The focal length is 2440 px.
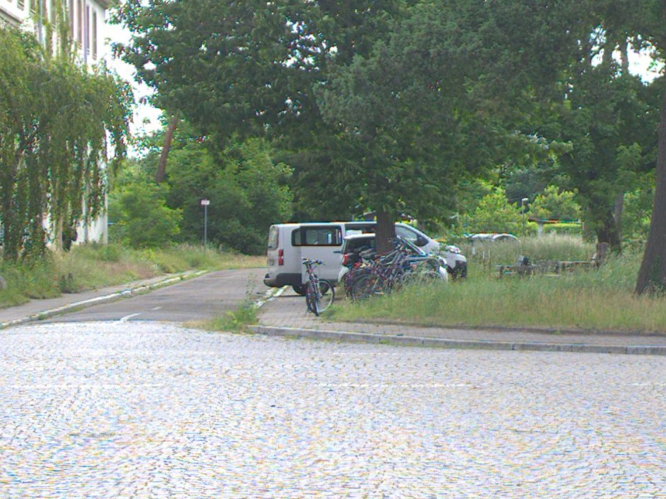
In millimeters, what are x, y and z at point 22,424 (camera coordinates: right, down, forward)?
(-2401, 1339, 18921)

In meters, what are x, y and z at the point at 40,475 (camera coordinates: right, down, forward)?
(-1.77, 1.36, 14.80)

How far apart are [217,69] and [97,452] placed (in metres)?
37.8

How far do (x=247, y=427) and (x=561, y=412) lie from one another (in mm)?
3041

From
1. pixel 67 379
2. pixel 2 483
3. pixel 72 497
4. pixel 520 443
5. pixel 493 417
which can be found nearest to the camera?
pixel 72 497

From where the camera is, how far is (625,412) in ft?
65.3

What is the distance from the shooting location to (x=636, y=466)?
15.5m

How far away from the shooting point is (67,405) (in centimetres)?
2051

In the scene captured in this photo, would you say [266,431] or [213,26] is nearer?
[266,431]

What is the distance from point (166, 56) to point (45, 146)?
1214cm

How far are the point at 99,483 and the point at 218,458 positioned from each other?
1.49 meters

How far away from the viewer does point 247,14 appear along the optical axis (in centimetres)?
5346

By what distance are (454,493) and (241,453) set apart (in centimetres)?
273

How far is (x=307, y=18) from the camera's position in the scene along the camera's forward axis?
5080cm

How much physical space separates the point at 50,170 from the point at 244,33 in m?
12.2

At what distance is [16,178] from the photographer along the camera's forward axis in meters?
64.3

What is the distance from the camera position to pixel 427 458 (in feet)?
52.3

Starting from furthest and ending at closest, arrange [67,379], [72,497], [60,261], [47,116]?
[47,116] > [60,261] > [67,379] > [72,497]

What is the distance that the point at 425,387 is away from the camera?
75.7 ft

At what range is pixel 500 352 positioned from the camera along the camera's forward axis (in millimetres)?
29015

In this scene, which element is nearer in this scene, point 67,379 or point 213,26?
point 67,379

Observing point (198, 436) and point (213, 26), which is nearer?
point (198, 436)

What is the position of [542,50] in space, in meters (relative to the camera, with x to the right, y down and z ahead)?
(3.57, -3.38, 41.47)
